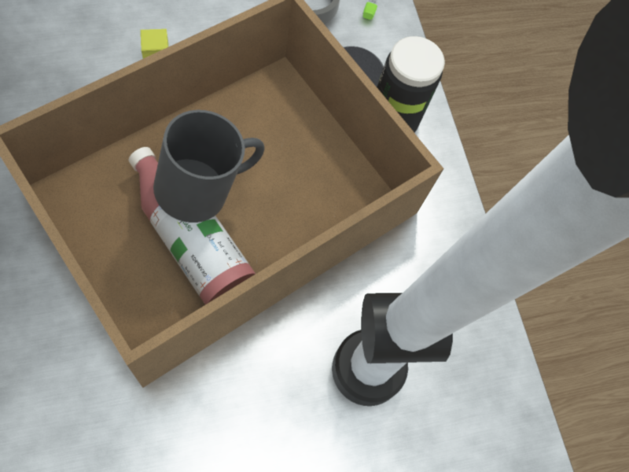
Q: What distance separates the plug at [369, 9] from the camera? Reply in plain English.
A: The depth is 97.1 cm.
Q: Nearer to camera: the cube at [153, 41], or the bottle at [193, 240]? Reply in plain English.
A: the bottle
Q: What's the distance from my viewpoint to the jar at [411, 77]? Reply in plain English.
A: Looks like 78.3 cm.
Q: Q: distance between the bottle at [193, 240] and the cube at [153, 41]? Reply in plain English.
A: Around 30.6 cm, point to point.
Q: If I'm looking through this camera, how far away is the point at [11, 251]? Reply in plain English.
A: Roughly 78.7 cm.
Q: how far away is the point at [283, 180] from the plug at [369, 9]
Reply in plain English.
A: Looks like 30.5 cm.
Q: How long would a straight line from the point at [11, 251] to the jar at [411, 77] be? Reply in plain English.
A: Around 51.3 cm, point to point.
